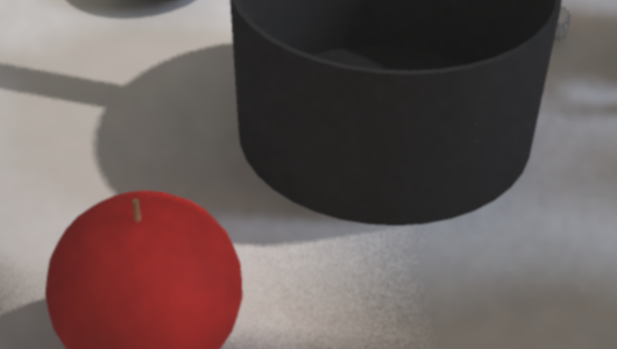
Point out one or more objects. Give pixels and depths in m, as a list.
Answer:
- pot (362,18): 0.679 m

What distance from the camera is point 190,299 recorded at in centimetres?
44.5

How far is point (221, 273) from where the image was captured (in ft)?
1.50

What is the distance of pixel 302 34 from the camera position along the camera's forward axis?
0.67 meters

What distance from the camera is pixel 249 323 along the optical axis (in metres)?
0.52

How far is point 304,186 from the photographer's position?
0.57m

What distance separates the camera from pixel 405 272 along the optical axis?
0.54 meters

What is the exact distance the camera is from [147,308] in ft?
1.44

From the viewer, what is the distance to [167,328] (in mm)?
443

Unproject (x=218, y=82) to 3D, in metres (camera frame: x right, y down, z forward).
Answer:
(-0.054, -0.055, 0.667)

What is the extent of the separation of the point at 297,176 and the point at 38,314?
0.14m

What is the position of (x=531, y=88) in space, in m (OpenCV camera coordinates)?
(0.110, -0.042, 0.554)
